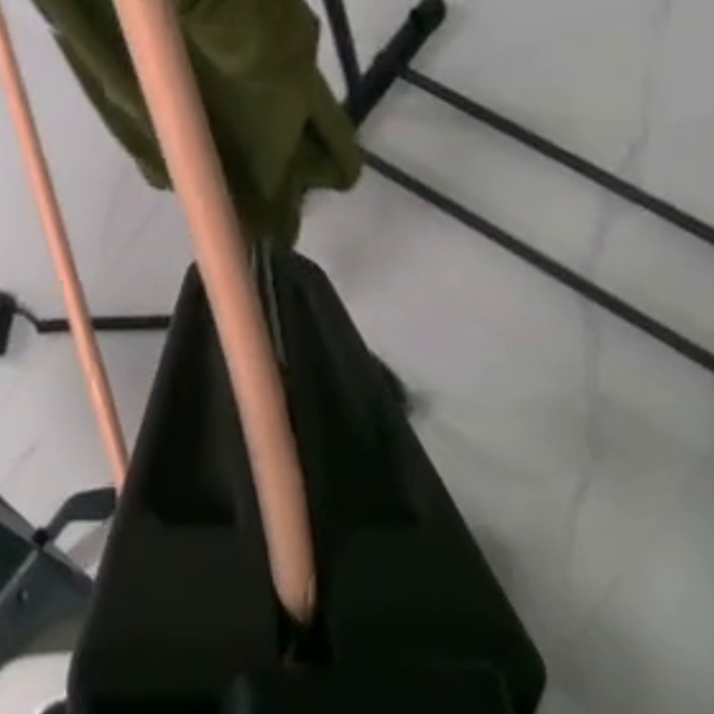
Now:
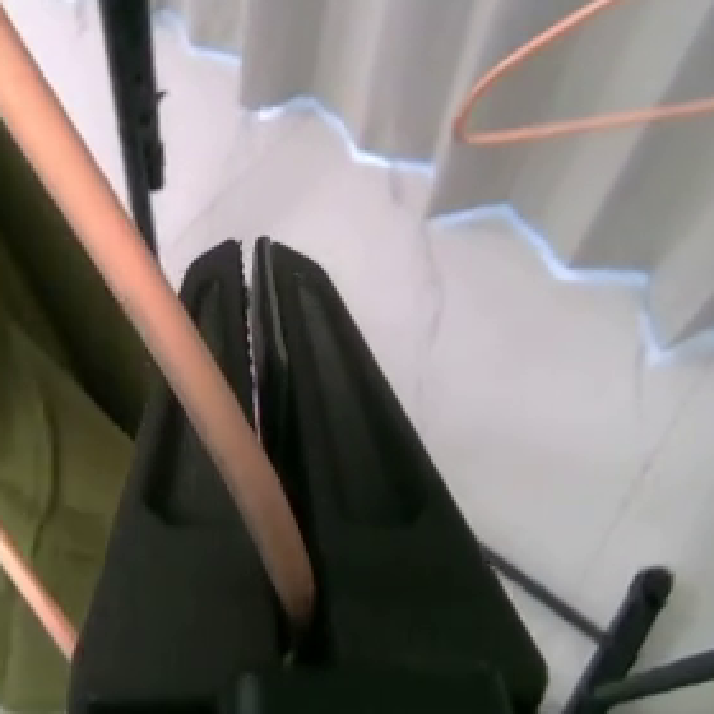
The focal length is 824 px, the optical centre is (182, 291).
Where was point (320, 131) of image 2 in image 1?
out of view
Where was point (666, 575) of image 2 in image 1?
out of view
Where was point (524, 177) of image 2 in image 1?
out of view
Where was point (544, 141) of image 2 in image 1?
out of view
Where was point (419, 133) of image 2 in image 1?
out of view
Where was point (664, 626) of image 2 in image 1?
out of view
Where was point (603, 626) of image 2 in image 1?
out of view
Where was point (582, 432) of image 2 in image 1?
out of view
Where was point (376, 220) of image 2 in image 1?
out of view
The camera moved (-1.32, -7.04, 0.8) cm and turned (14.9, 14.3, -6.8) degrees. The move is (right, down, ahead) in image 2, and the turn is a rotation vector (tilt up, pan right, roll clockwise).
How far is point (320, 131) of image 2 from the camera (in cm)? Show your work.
Match in image 1: out of view, so can't triangulate
Depth ≈ 157.1 cm
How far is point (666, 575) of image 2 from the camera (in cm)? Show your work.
Match in image 1: out of view, so can't triangulate
Depth ≈ 108.0 cm
